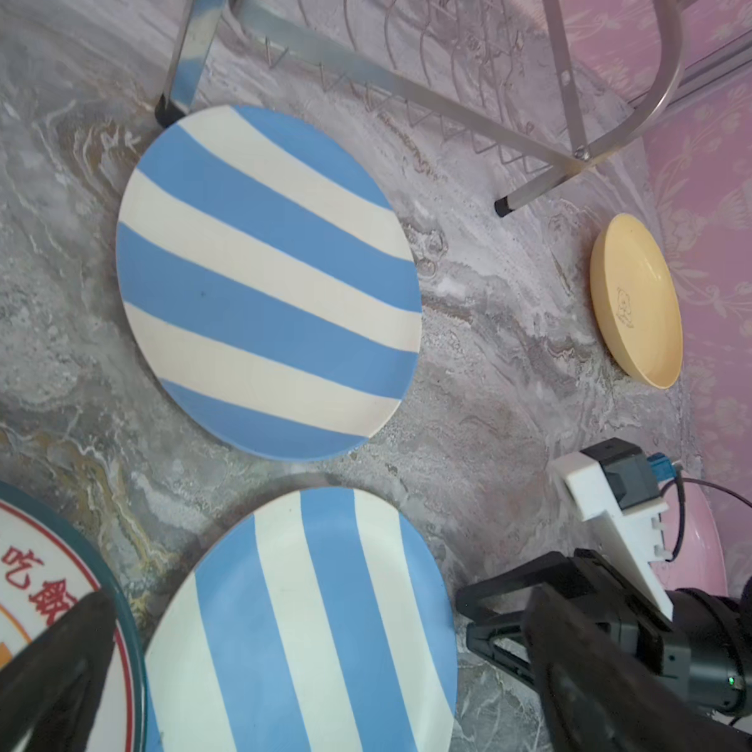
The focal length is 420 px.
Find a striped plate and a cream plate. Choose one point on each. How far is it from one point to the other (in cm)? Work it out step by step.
Striped plate: at (271, 286), depth ≈ 25.3 cm
Cream plate: at (635, 301), depth ≈ 53.8 cm
Gap in the image plane ≈ 43.3 cm
Depth gap = 53.8 - 25.3 = 28.5 cm
Straight-line distance = √(gap in the image plane² + depth gap²) = √(43.3² + 28.5²) = 51.8 cm
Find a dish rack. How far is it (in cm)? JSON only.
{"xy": [443, 64], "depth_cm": 39.7}
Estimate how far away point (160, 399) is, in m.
0.213
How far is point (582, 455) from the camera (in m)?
0.256
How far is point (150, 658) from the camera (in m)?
0.187
